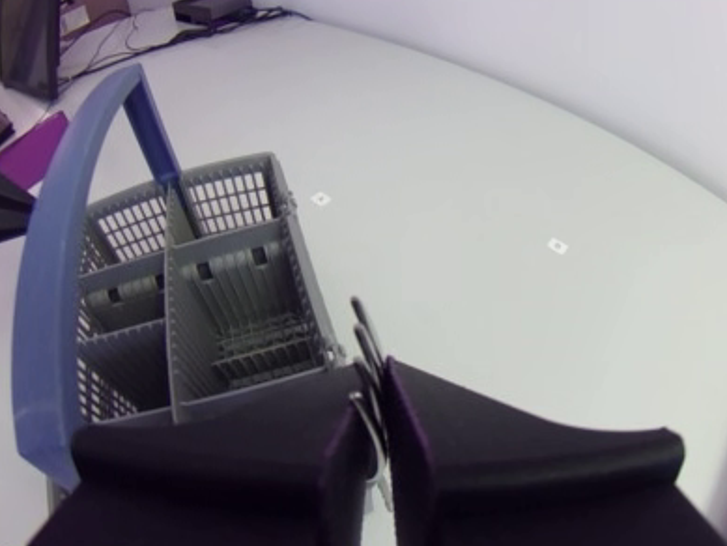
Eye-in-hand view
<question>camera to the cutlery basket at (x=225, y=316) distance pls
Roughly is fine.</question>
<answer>28 cm</answer>
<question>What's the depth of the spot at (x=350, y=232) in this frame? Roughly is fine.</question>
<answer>39 cm</answer>
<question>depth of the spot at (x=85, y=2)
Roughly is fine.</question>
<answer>143 cm</answer>
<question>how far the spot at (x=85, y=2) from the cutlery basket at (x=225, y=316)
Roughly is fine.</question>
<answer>218 cm</answer>
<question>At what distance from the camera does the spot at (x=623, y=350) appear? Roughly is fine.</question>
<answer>30 cm</answer>
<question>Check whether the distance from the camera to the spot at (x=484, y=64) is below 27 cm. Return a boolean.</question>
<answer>False</answer>
